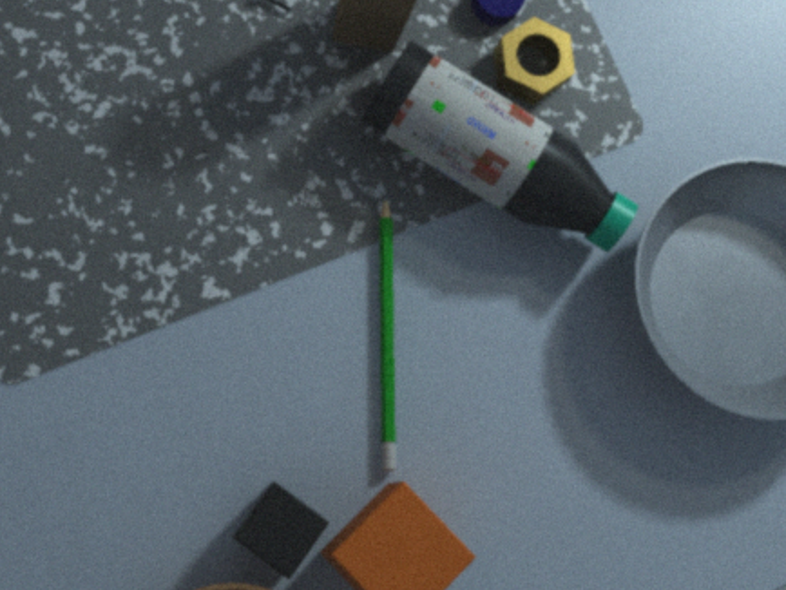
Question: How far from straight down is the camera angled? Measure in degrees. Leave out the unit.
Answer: 14

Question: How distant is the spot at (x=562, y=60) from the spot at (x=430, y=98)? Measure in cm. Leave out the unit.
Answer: 9

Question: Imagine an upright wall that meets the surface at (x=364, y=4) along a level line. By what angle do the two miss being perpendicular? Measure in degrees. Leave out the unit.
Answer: 90

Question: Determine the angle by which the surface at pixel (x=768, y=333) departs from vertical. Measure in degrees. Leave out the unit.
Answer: 90

